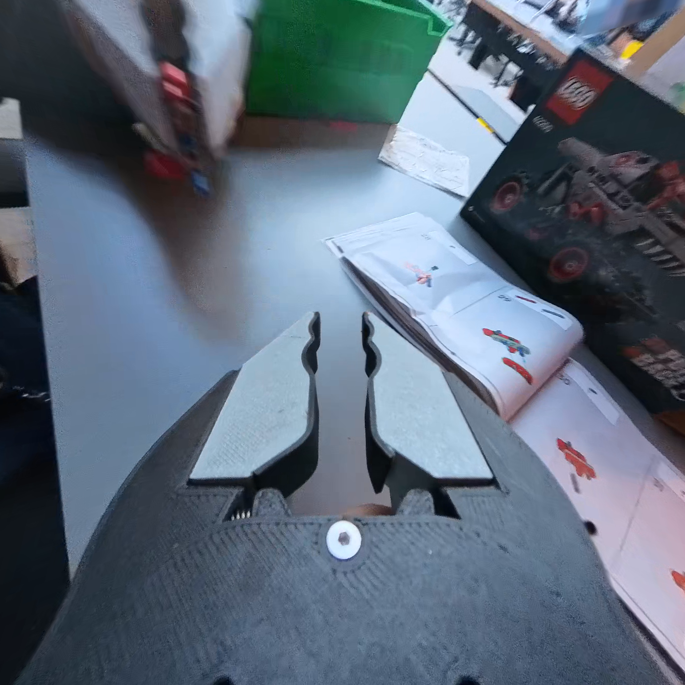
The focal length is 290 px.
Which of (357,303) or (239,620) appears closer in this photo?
(239,620)

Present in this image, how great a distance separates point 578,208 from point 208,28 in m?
0.277

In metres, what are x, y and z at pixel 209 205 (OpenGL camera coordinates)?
(-0.106, 0.109, -0.228)

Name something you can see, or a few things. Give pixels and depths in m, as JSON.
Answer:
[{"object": "table", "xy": [185, 282], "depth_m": 0.189}, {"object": "green bin", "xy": [334, 55], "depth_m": 0.287}, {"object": "dark lego box", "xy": [600, 207], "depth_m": 0.225}, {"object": "red assembly", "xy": [174, 122], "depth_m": 0.115}]

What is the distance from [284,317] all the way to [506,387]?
14.9 cm

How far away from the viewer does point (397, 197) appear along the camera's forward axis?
30.7cm

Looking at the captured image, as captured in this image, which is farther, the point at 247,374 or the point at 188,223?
the point at 188,223

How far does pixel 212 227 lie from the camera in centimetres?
21.8

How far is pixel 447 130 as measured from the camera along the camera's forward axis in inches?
17.00

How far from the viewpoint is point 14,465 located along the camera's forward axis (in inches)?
6.94

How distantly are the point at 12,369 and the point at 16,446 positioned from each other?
0.164ft

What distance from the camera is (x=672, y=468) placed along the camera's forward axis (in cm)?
22.0

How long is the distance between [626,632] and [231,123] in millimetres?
190

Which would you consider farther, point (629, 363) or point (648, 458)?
point (629, 363)

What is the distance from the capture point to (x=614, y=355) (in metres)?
0.253

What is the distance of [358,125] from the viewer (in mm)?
364

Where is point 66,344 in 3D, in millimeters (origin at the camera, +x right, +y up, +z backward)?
(-146, -1, -152)

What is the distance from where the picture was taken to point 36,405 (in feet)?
0.631
